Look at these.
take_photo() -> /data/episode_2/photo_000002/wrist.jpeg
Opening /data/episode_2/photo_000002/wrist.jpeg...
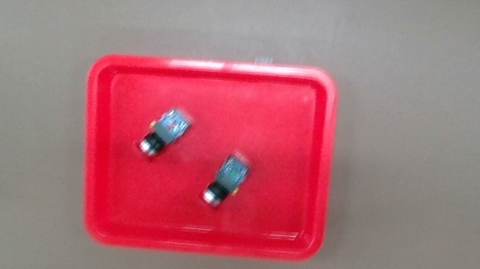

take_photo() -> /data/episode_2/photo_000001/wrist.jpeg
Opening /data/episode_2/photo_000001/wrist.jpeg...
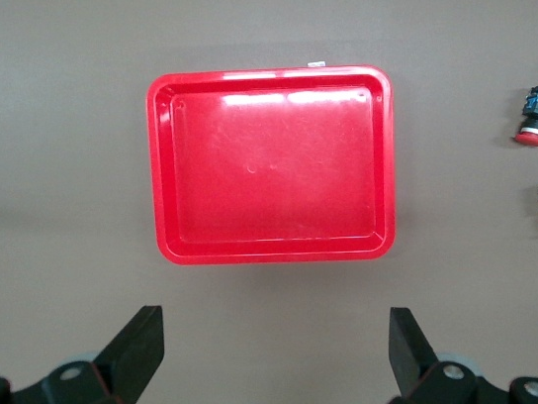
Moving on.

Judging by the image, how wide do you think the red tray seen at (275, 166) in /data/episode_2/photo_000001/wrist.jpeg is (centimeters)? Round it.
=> Roughly 34cm
